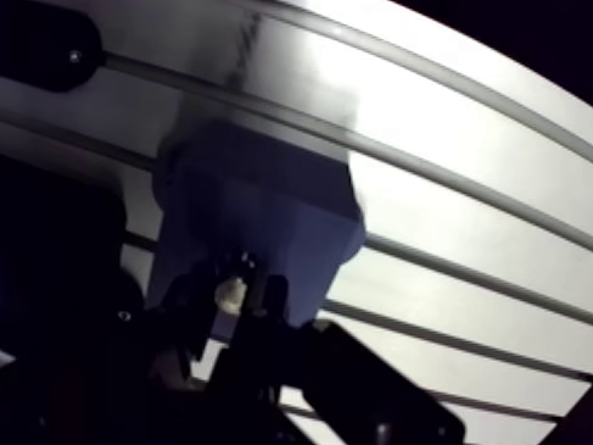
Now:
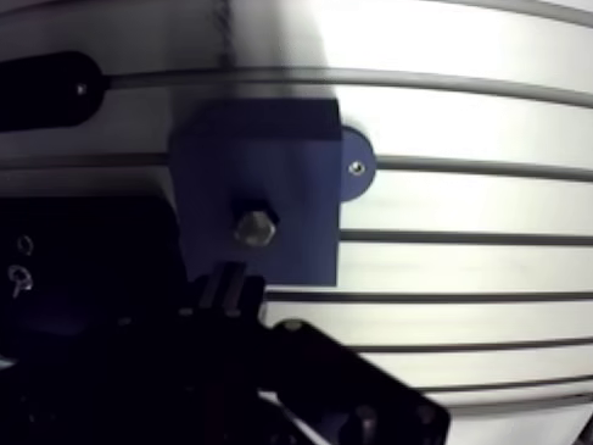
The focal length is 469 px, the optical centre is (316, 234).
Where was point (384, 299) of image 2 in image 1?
hidden
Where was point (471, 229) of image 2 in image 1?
[416, 323]
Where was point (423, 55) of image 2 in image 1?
[431, 143]
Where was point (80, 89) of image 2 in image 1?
[74, 56]
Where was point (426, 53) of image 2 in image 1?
[436, 142]
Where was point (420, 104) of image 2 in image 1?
[411, 190]
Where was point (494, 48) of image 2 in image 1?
[502, 158]
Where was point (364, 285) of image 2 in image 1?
hidden
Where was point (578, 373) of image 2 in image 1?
out of view
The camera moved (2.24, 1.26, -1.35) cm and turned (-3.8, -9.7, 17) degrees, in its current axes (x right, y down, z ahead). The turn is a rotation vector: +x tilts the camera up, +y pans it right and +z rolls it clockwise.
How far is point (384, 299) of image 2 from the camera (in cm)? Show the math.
Match in image 1: hidden, so can't triangulate
Depth ≈ 32.4 cm
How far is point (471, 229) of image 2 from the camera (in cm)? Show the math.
Match in image 1: (416, 323)
Lens distortion: too large to triangulate
Depth ≈ 28.9 cm
